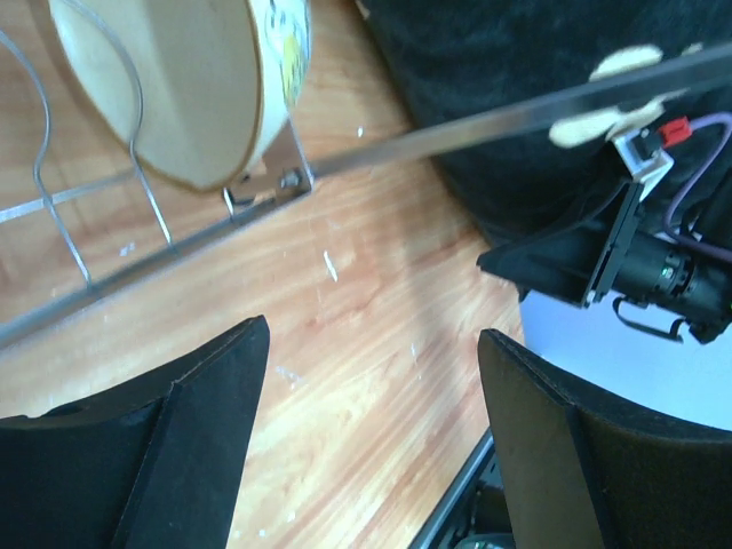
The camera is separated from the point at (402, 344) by 0.436 m.
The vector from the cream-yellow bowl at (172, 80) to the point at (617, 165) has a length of 0.366 m.
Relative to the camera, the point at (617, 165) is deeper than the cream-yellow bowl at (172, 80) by 0.204 m.
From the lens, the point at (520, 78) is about 0.325 m away.
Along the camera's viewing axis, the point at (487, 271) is 0.359 m out.
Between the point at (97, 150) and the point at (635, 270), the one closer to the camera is the point at (97, 150).
